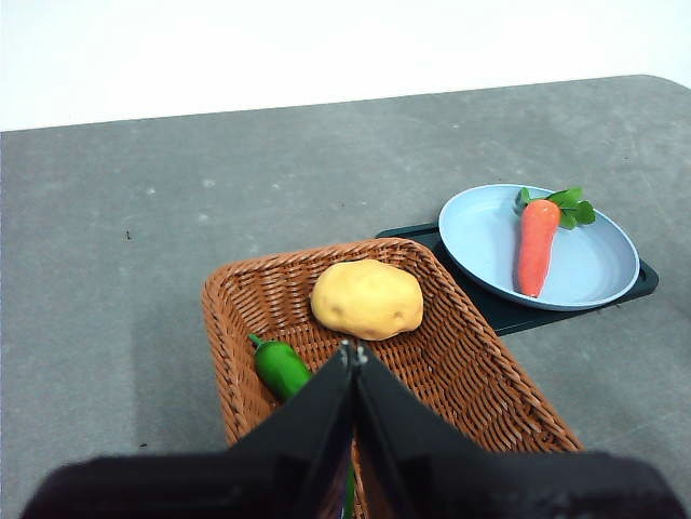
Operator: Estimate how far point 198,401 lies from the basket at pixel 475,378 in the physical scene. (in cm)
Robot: 20.7 cm
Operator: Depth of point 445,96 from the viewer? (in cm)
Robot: 87.0 cm
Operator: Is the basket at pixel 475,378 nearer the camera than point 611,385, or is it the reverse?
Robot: the basket at pixel 475,378
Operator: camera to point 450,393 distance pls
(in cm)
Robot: 37.2 cm
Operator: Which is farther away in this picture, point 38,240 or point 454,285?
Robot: point 38,240
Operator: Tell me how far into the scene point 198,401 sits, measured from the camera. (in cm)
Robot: 36.9 cm
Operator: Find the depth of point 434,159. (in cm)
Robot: 69.3 cm
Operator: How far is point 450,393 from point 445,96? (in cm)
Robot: 63.9 cm
